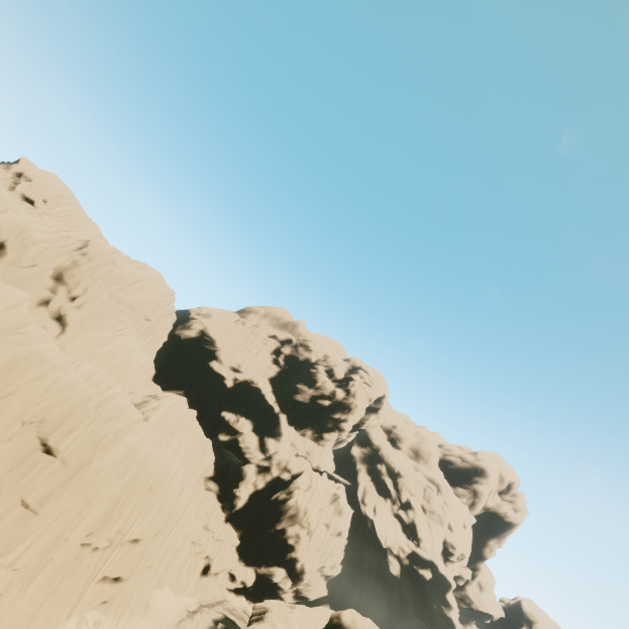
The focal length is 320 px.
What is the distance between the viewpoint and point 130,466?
1000 inches

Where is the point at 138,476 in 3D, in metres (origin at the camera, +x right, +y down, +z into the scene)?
(-15.29, 14.06, 28.04)

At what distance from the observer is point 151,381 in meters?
50.3

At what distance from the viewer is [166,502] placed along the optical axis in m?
28.4

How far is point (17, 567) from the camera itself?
54.9 feet

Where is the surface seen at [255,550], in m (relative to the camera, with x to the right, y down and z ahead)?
(-8.04, 32.21, 44.21)

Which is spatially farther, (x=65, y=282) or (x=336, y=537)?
(x=336, y=537)

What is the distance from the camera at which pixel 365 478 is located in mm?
64664

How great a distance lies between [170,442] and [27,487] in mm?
17920

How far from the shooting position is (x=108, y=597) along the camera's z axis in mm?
24469

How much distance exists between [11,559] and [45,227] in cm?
3235

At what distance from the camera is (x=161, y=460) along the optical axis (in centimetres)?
3052

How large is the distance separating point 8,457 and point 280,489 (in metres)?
34.1

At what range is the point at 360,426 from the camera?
59972 mm

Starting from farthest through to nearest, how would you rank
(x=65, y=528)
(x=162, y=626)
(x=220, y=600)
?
(x=220, y=600) → (x=162, y=626) → (x=65, y=528)

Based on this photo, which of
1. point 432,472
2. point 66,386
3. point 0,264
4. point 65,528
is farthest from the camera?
point 432,472

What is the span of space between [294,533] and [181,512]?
66.7 ft

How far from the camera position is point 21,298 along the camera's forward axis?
21078 millimetres

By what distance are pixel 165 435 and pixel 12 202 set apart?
28.5m

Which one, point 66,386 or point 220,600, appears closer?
point 66,386

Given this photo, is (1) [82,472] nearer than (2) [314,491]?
Yes

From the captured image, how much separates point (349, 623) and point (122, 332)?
33.3 m

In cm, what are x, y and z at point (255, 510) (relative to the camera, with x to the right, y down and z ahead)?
(-792, 2631, 4350)
